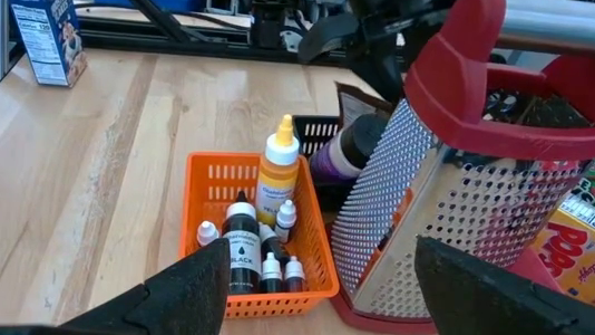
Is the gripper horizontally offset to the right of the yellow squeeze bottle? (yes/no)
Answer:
Yes
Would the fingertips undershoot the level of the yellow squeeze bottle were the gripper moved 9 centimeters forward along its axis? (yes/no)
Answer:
Yes
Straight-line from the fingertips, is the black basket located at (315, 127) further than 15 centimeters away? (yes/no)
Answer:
Yes
